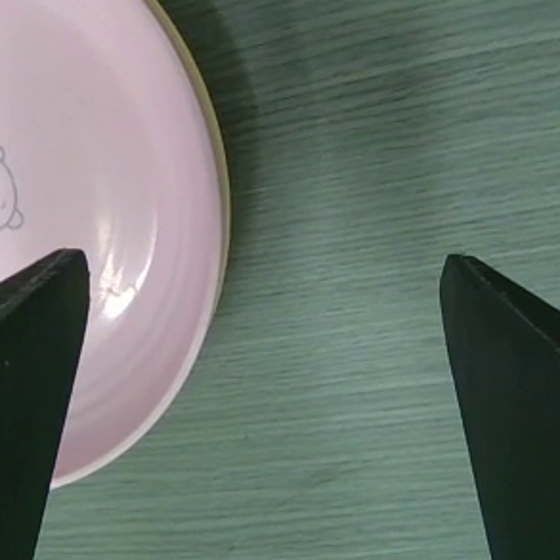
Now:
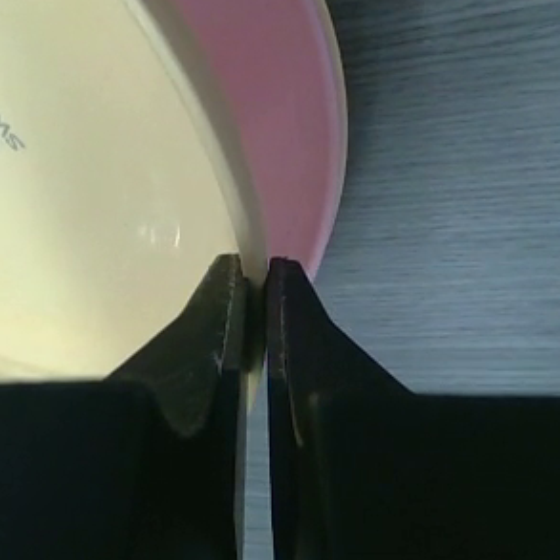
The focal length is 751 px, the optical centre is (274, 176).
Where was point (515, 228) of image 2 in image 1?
[391, 273]
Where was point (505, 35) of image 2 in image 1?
[366, 99]
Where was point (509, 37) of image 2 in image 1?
[369, 100]
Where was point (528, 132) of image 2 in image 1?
[394, 185]
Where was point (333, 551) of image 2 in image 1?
on the gripper
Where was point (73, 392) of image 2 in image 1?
on the gripper
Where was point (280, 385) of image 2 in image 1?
on the gripper
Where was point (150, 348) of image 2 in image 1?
on the gripper
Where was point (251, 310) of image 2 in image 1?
on the gripper
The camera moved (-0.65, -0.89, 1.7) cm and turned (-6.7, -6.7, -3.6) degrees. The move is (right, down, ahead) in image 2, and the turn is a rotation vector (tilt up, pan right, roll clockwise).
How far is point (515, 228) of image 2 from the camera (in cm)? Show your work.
In image 1: (391, 273)
Lens distortion: small
Corrected for the turn = (391, 273) rotated by (6.7, 6.7, 3.6) degrees = (478, 196)
Disparity in x = 478 - 515 = -37 px
Pixels from centre = 478 - 274 = 204 px
Depth = (focal length × move right - pixels from centre × move ahead) / disparity = (751 × (-0.65) - 204 × 1.7) / (-37) = (-488.15 - 346.8) / (-37) = -834.95 / (-37) = 22.6 cm
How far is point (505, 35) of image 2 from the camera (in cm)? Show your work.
In image 1: (366, 99)
Lens distortion: small
Corrected for the turn = (366, 99) rotated by (6.7, 6.7, 3.6) degrees = (467, 15)
Disparity in x = 467 - 505 = -38 px
Pixels from centre = 467 - 274 = 193 px
Depth = (focal length × move right - pixels from centre × move ahead) / disparity = (751 × (-0.65) - 193 × 1.7) / (-38) = (-488.15 - 328.1) / (-38) = -816.25 / (-38) = 21.5 cm
